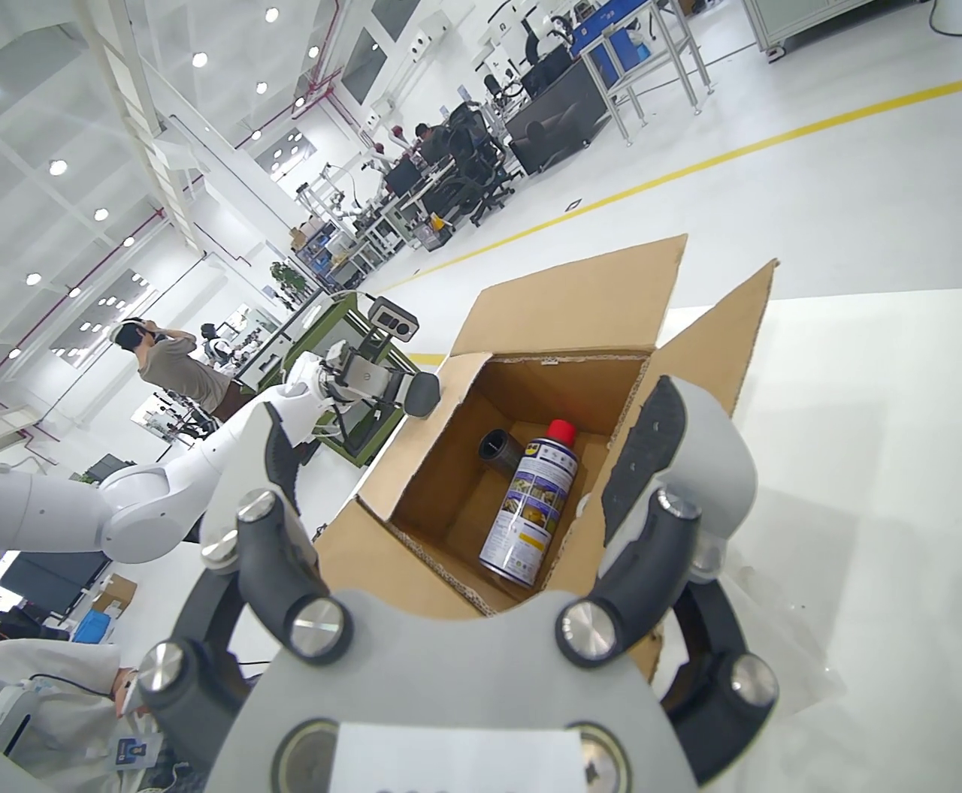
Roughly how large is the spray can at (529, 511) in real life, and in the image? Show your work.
Actual span: about 19.2 cm
Opposite edges: (503, 576), (567, 421)
Span in the image = sqrt((567 - 503)^2 + (576 - 421)^2) = 168 px
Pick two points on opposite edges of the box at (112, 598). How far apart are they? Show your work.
Actual span: about 31.0 cm
Opposite edges: (105, 612), (125, 579)
Span in the image = sqrt((125 - 105)^2 + (612 - 579)^2) = 39 px
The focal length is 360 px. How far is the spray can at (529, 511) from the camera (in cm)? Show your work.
Depth = focal length * actual span / span in the image = 360 * 19.2 / 168 = 41.1 cm
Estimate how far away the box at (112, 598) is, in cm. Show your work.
Depth = focal length * actual span / span in the image = 360 * 31.0 / 39 = 286.2 cm
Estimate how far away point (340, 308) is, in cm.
171.5
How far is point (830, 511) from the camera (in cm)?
26.8
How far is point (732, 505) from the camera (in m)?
0.07
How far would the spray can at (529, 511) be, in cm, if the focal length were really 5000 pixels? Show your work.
Depth = focal length * actual span / span in the image = 5000 * 19.2 / 168 = 571.4 cm
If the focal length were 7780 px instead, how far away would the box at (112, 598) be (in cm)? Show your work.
Depth = focal length * actual span / span in the image = 7780 * 31.0 / 39 = 6184.1 cm
